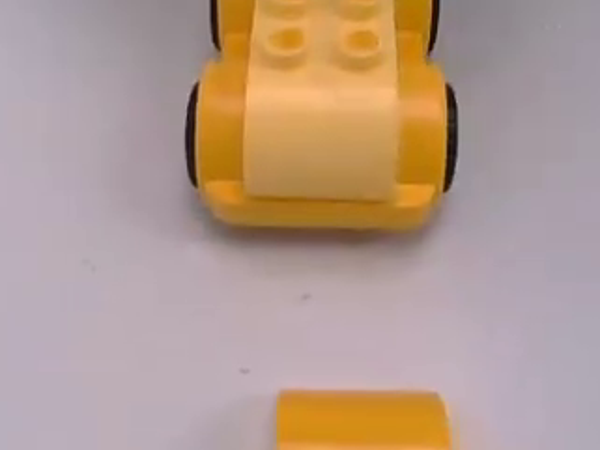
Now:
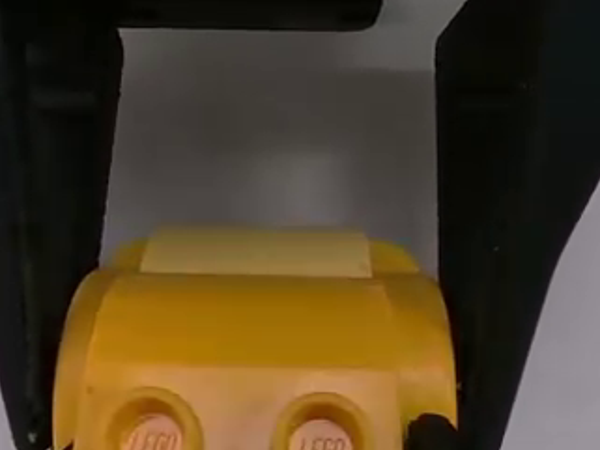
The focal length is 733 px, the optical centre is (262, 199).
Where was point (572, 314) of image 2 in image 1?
[588, 28]
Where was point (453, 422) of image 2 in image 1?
on the gripper
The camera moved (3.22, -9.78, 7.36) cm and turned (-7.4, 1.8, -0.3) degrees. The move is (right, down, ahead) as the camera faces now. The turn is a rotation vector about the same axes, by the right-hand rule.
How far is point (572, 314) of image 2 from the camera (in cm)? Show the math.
In image 1: (588, 28)
Lens distortion: small
Without the rotation = (588, 28) rotated by (7.4, -1.8, 0.3) degrees = (574, -71)
Shift in y = -71 − 314 = -385 px
Pixels from centre = -71 − 199 = -270 px
Depth = (focal length × move down − pixels from centre × move ahead) ÷ shift = (733 × (-9.78) − (-270) × 7.36) ÷ (-385) = (-7168.74 − (-1987.2)) ÷ (-385) = -5181.54 ÷ (-385) = 13.5 cm
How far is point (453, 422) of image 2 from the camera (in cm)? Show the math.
In image 1: it moves with the camera, so can't triangulate
Depth ≈ 9.0 cm
